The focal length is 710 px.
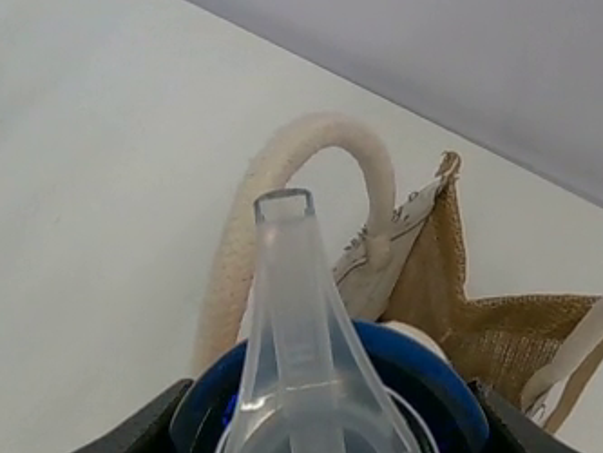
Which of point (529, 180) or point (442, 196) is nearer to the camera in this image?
point (442, 196)

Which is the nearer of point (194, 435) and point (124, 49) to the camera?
point (194, 435)

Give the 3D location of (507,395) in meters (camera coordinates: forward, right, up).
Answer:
(0.293, 0.088, -0.072)

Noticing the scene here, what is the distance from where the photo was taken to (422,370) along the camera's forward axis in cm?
11.1

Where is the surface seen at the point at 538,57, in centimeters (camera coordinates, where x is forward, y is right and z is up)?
(47.2, 15.6, 11.0)

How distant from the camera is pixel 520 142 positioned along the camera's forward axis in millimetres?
530

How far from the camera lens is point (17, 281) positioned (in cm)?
44.7

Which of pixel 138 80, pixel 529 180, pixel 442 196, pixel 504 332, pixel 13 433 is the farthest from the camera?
pixel 138 80

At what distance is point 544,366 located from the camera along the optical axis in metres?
0.273

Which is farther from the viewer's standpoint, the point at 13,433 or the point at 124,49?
the point at 124,49

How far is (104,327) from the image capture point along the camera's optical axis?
430 mm

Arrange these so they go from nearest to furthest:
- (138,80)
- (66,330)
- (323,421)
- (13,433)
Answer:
(323,421) < (13,433) < (66,330) < (138,80)

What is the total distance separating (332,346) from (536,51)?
41.6cm

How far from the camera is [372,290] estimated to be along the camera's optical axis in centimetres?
29.9

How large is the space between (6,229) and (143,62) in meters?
0.174

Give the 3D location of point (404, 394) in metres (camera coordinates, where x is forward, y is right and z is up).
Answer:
(0.108, 0.016, -0.026)

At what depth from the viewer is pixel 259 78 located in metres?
0.560

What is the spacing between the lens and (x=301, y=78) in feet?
1.843

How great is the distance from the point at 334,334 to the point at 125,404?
324 millimetres

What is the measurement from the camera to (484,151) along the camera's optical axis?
522 millimetres

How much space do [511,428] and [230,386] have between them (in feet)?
0.150

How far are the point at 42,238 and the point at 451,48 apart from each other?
1.000ft
